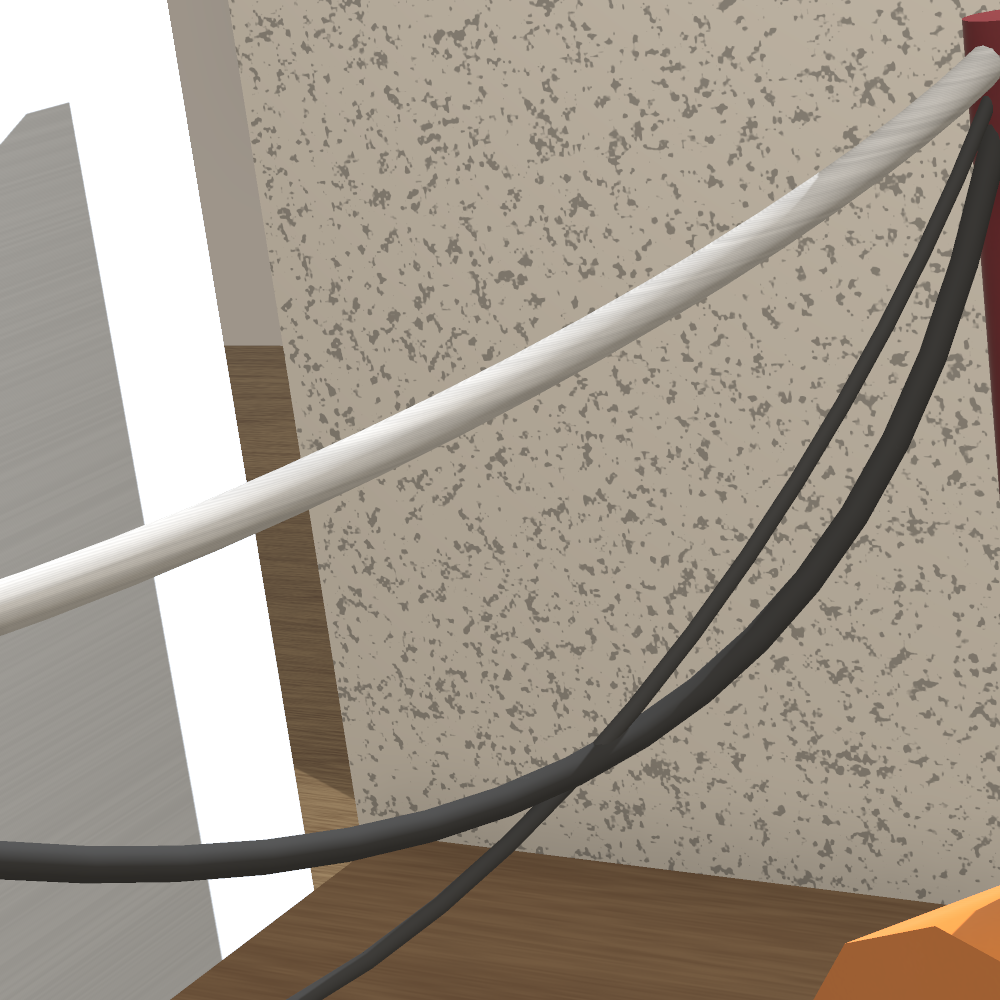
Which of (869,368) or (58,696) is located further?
(58,696)

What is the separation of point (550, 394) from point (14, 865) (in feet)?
1.43

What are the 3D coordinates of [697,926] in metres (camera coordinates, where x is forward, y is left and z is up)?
(0.799, -0.063, -0.136)

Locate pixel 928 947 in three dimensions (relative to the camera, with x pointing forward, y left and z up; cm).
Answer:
(32.3, -5.5, -5.8)

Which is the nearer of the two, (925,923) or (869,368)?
(925,923)

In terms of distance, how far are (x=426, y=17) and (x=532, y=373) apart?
1.206 ft

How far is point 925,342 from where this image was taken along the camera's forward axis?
20.46 inches

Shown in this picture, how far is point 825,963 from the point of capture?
2.505 ft

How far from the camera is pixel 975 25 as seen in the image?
0.52m

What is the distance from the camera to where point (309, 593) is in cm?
398.5

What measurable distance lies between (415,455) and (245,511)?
0.04 meters

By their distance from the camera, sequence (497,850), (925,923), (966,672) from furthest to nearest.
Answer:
(966,672) → (497,850) → (925,923)

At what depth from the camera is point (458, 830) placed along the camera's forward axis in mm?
450

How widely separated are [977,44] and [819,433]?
0.295ft

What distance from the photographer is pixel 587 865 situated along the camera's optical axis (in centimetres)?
85.4

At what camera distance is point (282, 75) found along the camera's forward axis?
0.82 meters

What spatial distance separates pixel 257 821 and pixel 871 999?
23.73 inches

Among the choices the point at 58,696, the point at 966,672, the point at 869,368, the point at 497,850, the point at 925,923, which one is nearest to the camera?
the point at 925,923

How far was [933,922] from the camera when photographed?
327mm

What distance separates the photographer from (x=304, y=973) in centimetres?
80.3

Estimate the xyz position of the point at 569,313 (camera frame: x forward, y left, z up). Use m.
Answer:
(0.795, -0.022, 0.059)

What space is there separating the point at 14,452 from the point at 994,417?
1.213ft
